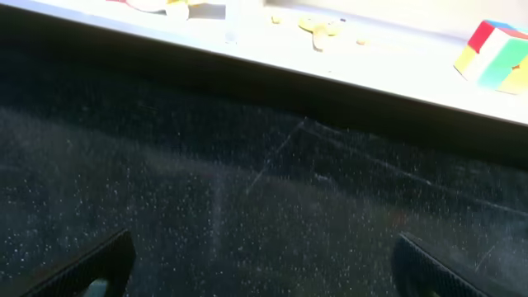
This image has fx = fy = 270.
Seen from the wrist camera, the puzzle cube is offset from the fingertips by 0.211 m to the right.
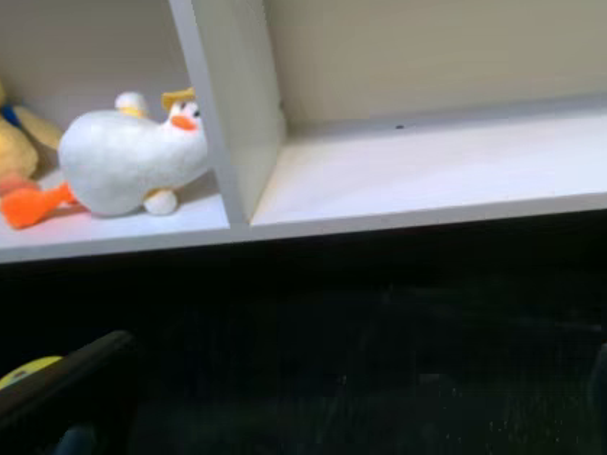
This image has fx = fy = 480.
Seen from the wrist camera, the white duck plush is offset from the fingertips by 0.165 m to the left.
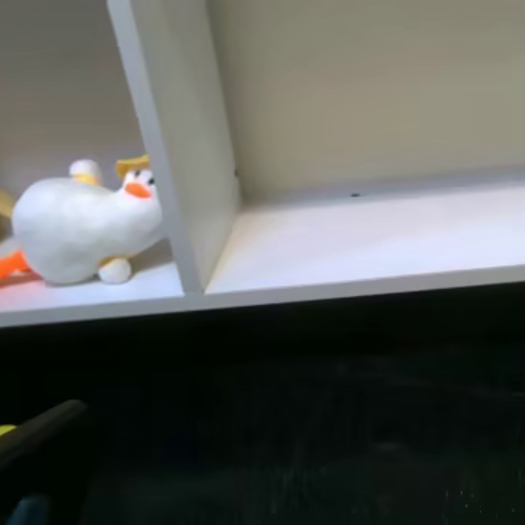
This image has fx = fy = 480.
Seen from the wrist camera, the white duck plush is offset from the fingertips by 0.165 m to the left.
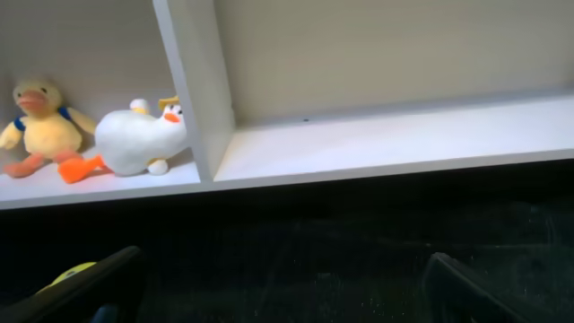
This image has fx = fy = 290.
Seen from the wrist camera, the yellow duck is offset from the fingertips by 0.324 m to the left.
